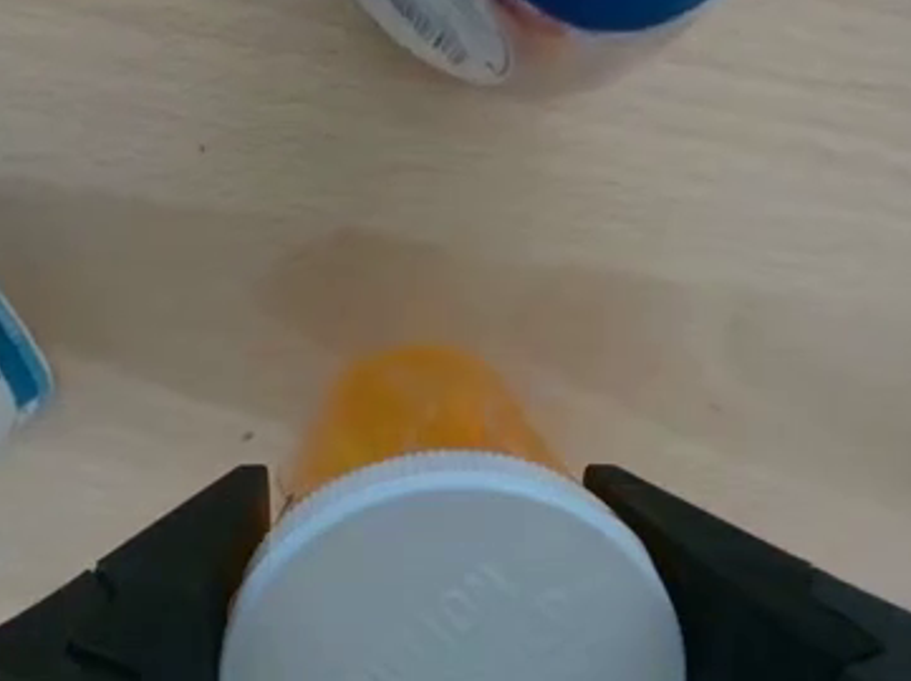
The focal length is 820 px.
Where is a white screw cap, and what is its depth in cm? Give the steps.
Pixel: (445, 616)
Edge pixels: (225, 628), (680, 628)
Span in the image = 680 - 225 = 455 px
Real span: about 4.2 cm
Depth = focal length * real span / span in the image = 820 * 4.2 / 455 = 7.6 cm
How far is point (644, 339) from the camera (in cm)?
16.0
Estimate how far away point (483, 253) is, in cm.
15.7
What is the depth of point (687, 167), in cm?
15.5
